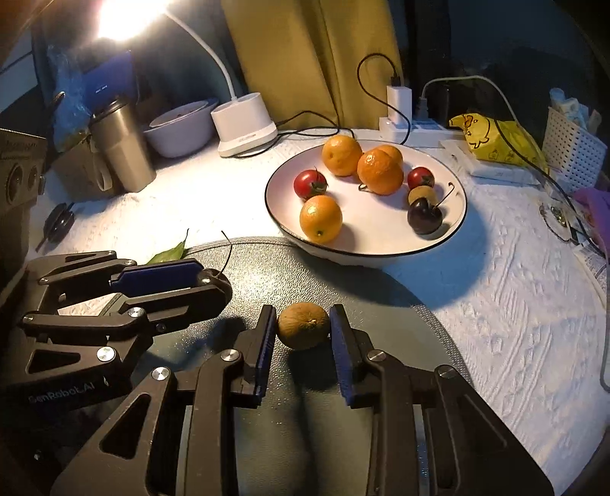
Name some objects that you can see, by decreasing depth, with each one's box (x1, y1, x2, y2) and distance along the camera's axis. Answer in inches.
white plate: [149, 100, 209, 128]; 14.9 in
white power strip: [379, 117, 464, 148]; 10.7 in
orange citrus fruit: [322, 135, 362, 177]; 8.5 in
orange citrus fruit: [376, 144, 403, 166]; 8.3 in
red cherry tomato: [293, 170, 327, 200]; 7.9 in
red cherry tomato: [407, 167, 435, 189]; 7.4 in
orange citrus fruit: [357, 148, 404, 195]; 7.3 in
white plate: [265, 145, 467, 266]; 7.2 in
orange citrus fruit: [408, 185, 438, 206]; 6.7 in
orange citrus fruit: [299, 195, 343, 244]; 6.4 in
dark cherry: [407, 198, 443, 235]; 6.2 in
gray placemat: [133, 238, 472, 496]; 3.7 in

